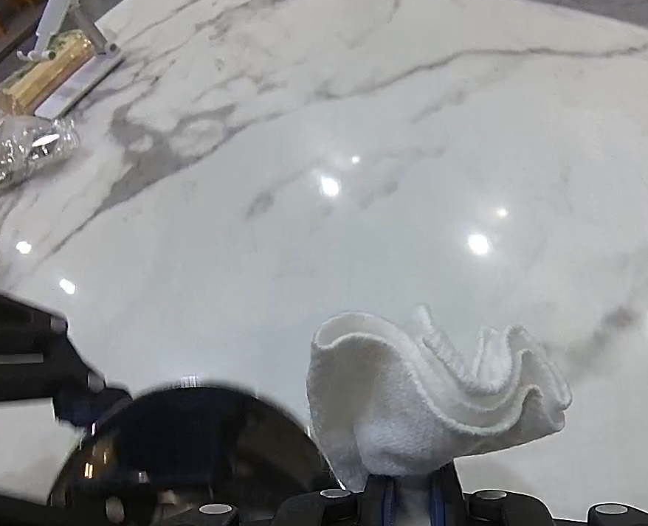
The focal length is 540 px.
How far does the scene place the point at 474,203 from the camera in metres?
0.291

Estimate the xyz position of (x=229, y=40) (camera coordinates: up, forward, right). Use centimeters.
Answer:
(21.6, 50.2, -9.6)

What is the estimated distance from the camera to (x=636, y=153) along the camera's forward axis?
282mm

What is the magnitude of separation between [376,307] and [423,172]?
0.303ft

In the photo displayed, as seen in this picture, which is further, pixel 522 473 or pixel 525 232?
pixel 525 232

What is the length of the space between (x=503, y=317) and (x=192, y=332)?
165 mm

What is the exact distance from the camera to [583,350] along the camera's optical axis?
0.224 meters

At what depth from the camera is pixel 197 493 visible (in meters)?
0.187

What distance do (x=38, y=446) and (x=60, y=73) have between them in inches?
17.65

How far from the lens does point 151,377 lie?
289mm

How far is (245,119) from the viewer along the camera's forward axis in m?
0.404

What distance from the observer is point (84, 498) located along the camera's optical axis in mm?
166

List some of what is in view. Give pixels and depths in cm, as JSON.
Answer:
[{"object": "long box", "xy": [40, 74], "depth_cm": 55.3}, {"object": "crumpled plastic bag", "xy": [22, 152], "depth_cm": 46.4}, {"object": "bunched white cloth", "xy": [438, 395], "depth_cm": 10.1}, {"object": "bowl", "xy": [188, 445], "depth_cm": 19.0}]

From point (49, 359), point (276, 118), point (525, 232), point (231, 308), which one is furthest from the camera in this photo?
point (276, 118)

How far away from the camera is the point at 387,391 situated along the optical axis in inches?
4.26

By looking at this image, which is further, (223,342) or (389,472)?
(223,342)

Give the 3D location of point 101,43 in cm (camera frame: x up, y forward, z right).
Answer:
(24.8, 55.1, -25.4)
